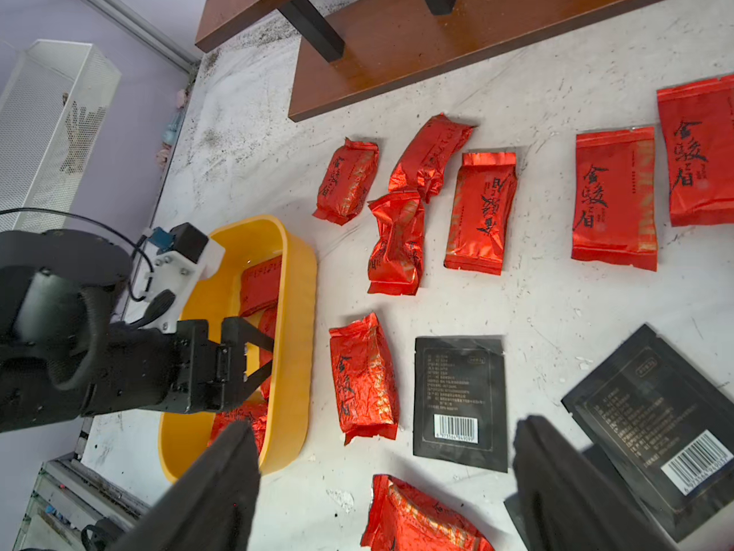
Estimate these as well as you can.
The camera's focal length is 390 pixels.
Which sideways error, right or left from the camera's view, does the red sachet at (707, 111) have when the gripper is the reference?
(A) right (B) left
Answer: A
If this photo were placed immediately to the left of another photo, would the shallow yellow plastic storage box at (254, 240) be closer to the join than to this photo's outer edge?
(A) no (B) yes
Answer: A
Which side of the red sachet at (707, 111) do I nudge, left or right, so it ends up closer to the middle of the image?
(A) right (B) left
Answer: A
